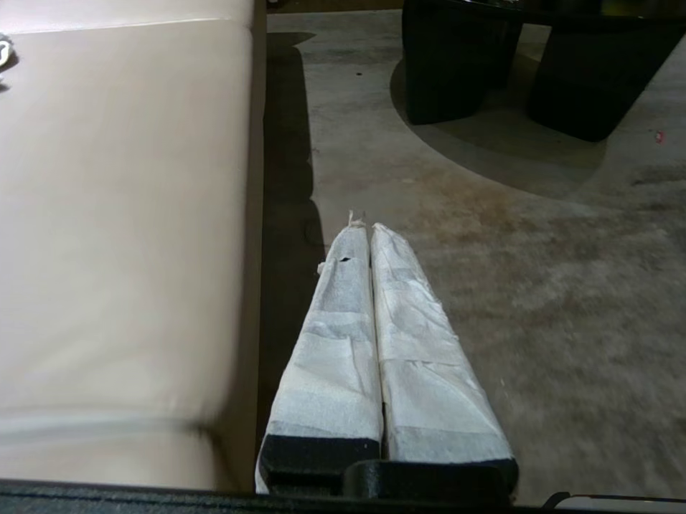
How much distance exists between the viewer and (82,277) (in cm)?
39.6

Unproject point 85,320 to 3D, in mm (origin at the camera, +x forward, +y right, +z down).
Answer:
(368, -210, 52)

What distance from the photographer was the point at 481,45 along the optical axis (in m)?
1.236

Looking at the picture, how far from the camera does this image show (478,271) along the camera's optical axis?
3.297ft

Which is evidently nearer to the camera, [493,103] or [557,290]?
[557,290]

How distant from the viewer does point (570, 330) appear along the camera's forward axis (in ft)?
2.979

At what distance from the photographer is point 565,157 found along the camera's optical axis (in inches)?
50.94

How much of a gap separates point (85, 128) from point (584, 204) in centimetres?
108.8

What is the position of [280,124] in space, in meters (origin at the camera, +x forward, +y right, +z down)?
(1.384, -0.187, -0.396)

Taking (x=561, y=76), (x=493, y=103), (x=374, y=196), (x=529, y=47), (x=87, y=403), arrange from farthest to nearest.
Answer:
1. (x=529, y=47)
2. (x=493, y=103)
3. (x=561, y=76)
4. (x=374, y=196)
5. (x=87, y=403)

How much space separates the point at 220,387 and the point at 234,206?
8.03 inches

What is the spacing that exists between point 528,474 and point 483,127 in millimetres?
987

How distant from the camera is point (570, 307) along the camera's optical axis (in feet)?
3.101

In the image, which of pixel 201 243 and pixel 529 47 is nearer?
pixel 201 243

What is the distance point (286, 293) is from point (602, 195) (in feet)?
2.723

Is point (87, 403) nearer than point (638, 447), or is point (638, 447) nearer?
point (87, 403)

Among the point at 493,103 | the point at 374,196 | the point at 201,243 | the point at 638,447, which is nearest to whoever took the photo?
the point at 201,243

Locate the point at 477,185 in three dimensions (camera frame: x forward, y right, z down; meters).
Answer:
(1.206, 0.342, -0.183)

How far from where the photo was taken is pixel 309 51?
1.721 m

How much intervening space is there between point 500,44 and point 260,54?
70.4 cm

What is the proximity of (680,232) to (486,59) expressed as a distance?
644 mm

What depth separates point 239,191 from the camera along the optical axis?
1.658ft

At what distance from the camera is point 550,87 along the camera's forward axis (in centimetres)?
131.6
